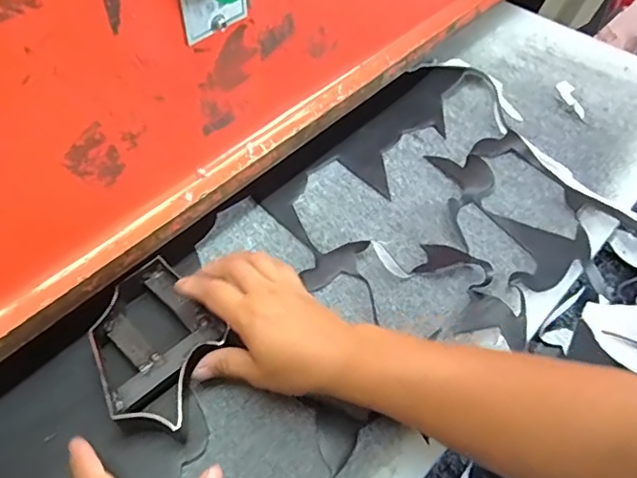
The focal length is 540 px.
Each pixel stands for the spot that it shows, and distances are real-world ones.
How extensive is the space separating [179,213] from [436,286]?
0.815 feet

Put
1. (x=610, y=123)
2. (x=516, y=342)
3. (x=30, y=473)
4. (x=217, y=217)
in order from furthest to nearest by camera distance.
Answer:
(x=610, y=123)
(x=217, y=217)
(x=516, y=342)
(x=30, y=473)

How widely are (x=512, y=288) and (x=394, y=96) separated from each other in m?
0.305

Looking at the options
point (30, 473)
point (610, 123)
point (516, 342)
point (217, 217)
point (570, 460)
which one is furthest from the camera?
point (610, 123)

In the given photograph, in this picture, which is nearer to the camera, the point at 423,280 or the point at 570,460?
the point at 570,460

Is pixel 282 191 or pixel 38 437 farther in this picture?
pixel 282 191

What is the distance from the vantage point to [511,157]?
62.4cm

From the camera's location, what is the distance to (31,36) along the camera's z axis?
12.38 inches

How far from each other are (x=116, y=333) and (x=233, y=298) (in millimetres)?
115

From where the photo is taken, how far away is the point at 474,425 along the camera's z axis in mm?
347

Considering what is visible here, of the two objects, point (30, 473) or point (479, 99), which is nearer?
point (30, 473)

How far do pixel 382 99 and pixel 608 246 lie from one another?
311mm

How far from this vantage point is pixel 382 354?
1.244ft

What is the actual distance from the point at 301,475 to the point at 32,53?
13.27 inches

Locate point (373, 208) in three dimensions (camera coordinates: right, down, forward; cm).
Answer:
(5.8, -3.2, 57.3)

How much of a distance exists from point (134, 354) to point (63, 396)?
62 mm

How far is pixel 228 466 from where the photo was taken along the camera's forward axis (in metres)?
0.406

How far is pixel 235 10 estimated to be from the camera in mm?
421

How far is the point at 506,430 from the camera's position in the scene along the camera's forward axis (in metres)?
0.338

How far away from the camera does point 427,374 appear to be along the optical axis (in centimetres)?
35.9

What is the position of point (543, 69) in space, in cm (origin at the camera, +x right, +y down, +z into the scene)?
(31.0, -23.4, 74.4)

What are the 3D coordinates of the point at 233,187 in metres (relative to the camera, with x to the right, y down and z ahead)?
(-0.079, -0.048, 0.506)

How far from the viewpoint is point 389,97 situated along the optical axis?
0.687 metres
